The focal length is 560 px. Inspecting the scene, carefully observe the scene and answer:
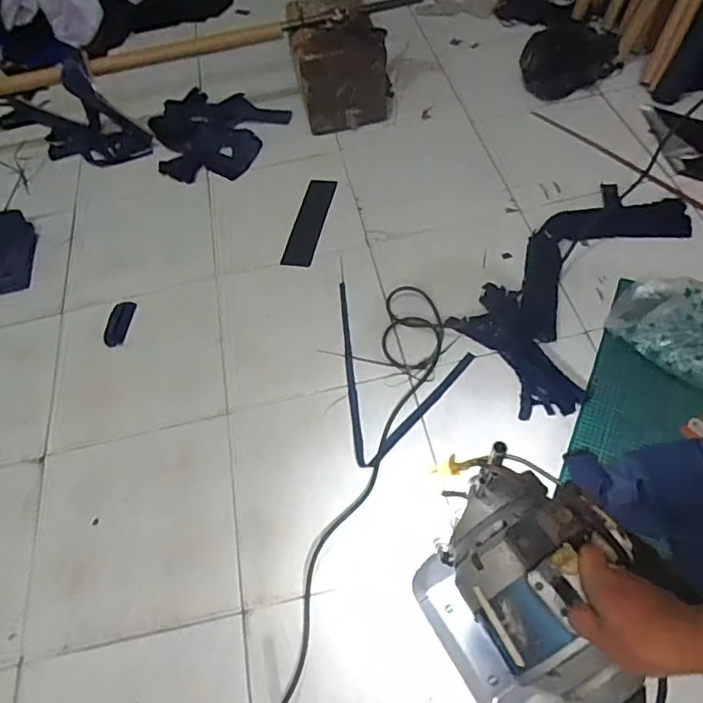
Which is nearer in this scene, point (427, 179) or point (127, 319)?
point (127, 319)

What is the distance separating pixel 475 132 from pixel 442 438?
3.091 ft

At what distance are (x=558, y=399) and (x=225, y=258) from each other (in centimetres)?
88.6

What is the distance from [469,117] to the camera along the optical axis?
1.62 meters

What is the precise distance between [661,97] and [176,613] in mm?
1790

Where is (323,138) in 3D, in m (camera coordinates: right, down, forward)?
(-0.080, -0.612, 1.623)

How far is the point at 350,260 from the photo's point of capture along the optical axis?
1.37 meters

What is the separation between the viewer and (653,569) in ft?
3.04

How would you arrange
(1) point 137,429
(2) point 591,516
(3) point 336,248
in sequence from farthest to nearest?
1. (3) point 336,248
2. (1) point 137,429
3. (2) point 591,516

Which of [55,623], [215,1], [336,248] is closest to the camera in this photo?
[55,623]

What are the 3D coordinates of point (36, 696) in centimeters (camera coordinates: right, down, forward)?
(-52.3, 57.2, 93.4)

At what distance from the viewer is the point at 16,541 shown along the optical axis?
109.1 cm

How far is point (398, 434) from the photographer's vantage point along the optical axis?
44.39 inches

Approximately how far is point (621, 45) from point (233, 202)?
1254mm

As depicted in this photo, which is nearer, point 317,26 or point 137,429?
point 137,429

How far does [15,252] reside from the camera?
1.48 meters

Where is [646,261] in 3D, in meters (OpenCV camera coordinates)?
(0.686, -0.209, 1.312)

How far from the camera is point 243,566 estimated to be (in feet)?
3.38

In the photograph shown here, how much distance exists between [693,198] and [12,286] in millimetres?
1732

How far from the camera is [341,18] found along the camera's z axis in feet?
4.86

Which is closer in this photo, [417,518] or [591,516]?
[591,516]

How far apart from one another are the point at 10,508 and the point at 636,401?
49.65 inches

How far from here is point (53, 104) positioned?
5.810 ft
